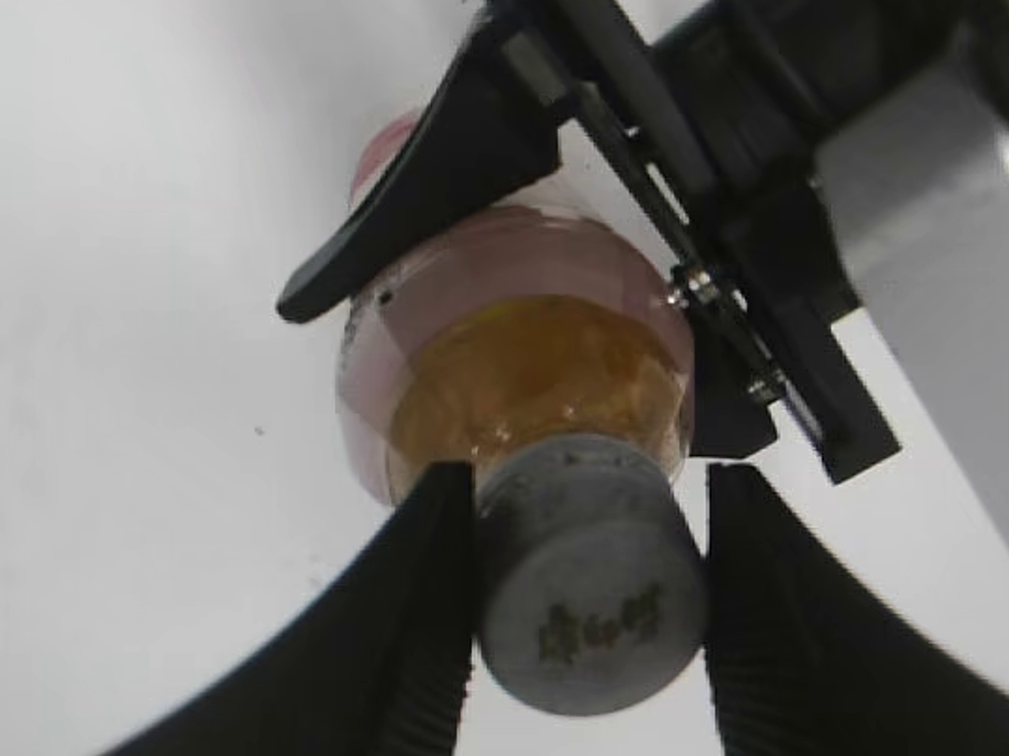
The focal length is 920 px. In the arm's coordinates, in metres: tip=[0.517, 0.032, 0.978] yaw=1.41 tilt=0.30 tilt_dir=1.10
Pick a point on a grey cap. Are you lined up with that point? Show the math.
Grey cap: pixel (590, 590)
Spot straight below the gripper: (594, 541)
Gap right in the picture ≈ -0.005 m
Gap up in the picture ≈ 0.006 m, after correcting for the viewing angle (in raw pixels, the point is below the landing spot)
Picture right, in the arm's axes = (cos(yaw), sin(yaw)) = (cos(1.41), sin(1.41)) = (0.160, 0.987)
Picture up, in the arm's axes = (-sin(yaw), cos(yaw)) = (-0.987, 0.160)
Move = gap right * picture right + gap up * picture up = -0.005 * (0.160, 0.987) + 0.006 * (-0.987, 0.160) = (-0.007, -0.004) m
Target = tip + move = (0.517, 0.032) + (-0.007, -0.004) = (0.510, 0.028) m
Distance to move = sqrt((-0.007)^2 + (-0.004)^2) = 0.008 m
Lined up (within 0.02 m)? 0.008 < 0.02, so yes
